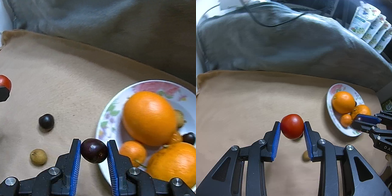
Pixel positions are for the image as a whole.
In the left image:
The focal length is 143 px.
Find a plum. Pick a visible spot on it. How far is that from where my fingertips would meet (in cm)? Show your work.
Where the fingertips would meet: pixel (93, 147), depth ≈ 12.9 cm
Plum: pixel (94, 150), depth ≈ 11.0 cm
Forward = object depth - fingertip depth = 11.0 - 12.9 = -1.9 cm
Right of the fingertips ≈ 0.0 cm
Down from the fingertips ≈ -0.3 cm
Straight-line distance = sqrt(forward^2 + right^2 + down^2) = sqrt((-1.9)^2 + 0.0^2 + (-0.3)^2) = 1.9 cm
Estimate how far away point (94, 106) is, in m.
0.236
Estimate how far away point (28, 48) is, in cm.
33.9
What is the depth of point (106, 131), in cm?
19.1
